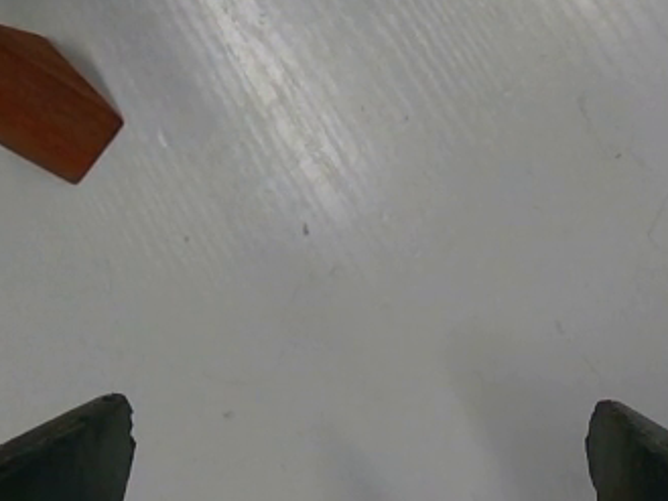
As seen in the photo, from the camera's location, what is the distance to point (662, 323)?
21.6 centimetres

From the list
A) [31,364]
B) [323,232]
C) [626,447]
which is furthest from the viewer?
[31,364]

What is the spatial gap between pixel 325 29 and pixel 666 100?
0.10 metres

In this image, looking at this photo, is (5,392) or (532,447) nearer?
(532,447)

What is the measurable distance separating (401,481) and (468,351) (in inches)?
1.86

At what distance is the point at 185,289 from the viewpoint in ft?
0.87

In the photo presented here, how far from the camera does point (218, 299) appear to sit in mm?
261

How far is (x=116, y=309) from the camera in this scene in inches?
10.82

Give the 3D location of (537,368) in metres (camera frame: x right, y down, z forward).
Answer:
(0.059, 0.034, 0.228)

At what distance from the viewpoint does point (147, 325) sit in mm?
271

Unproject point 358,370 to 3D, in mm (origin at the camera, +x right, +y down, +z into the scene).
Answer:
(8, 37, 247)

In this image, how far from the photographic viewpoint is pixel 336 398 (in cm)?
25.0

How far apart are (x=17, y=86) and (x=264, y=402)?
0.12m

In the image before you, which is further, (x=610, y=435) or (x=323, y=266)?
(x=323, y=266)

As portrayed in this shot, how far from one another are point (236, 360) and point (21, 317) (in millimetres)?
84

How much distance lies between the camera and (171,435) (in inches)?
10.68

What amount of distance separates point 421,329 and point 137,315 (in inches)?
3.86

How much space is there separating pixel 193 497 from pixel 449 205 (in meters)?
0.13

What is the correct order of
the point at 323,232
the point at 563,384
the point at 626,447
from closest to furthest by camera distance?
the point at 626,447 → the point at 563,384 → the point at 323,232

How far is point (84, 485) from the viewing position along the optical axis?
0.13 meters

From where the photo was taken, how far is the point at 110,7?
0.27 m

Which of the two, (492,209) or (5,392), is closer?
(492,209)

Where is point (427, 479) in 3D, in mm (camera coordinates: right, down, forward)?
(29, 71, 242)
